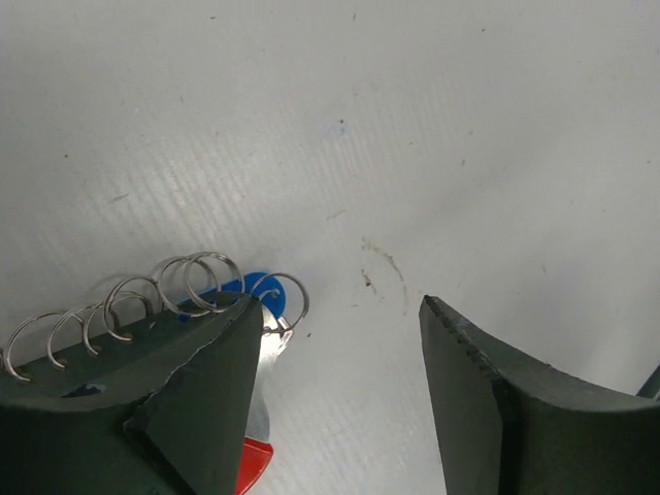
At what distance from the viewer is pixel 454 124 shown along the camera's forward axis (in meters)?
0.229

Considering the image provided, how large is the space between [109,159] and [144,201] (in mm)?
17

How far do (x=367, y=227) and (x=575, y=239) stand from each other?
0.176 m

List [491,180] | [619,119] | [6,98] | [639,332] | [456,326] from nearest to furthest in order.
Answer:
[456,326] < [6,98] < [491,180] < [619,119] < [639,332]

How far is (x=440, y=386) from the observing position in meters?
0.117

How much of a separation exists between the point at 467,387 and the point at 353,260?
11.5 centimetres

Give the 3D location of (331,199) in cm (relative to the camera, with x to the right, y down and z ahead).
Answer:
(0.1, -2.1, 19.5)

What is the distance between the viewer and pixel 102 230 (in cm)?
15.0

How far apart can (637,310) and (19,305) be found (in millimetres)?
408

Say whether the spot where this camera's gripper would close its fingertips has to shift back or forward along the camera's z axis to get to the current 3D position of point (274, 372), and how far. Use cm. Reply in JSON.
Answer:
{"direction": "forward", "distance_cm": 3.8}

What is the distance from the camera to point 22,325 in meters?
0.140

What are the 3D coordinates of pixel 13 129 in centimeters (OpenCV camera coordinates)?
(-9.4, -3.5, 13.6)

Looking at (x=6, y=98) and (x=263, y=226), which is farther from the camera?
(x=263, y=226)

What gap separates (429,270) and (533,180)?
3.87 inches

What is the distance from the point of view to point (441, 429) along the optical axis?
11.8 cm

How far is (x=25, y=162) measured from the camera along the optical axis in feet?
0.454

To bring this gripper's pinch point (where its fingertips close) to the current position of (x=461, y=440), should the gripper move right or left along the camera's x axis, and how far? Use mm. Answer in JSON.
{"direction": "right", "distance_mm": 25}

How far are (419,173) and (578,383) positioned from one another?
15.5 cm

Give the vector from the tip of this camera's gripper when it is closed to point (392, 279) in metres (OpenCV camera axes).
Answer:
(0.026, -0.004, 0.067)

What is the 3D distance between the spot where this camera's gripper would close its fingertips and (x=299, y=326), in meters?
0.048

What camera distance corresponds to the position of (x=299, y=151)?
0.607 feet

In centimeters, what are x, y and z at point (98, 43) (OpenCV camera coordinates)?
(-7.4, -6.5, 14.6)

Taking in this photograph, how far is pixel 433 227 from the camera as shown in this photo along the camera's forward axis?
0.746ft

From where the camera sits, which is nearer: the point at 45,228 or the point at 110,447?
the point at 110,447

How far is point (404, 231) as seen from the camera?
0.218 metres

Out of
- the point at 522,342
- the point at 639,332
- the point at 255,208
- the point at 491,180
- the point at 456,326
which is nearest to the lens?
the point at 456,326

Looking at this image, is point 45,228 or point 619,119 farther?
point 619,119
